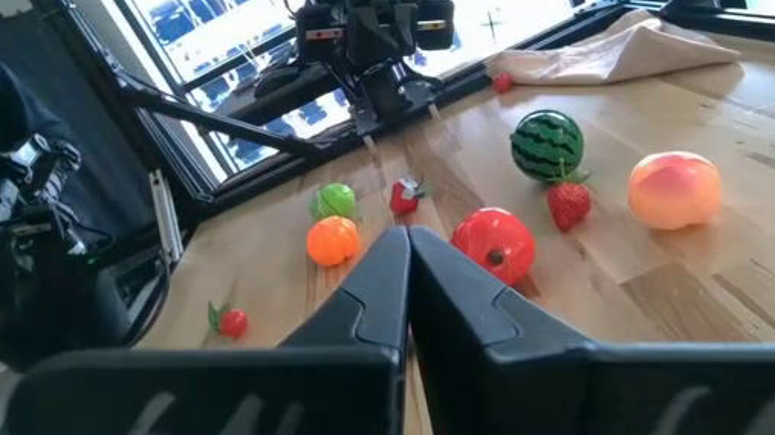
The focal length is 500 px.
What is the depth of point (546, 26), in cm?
84.9
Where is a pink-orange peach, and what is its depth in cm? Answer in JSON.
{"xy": [676, 180], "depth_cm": 31.5}
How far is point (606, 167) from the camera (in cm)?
43.0
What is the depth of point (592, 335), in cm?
29.1
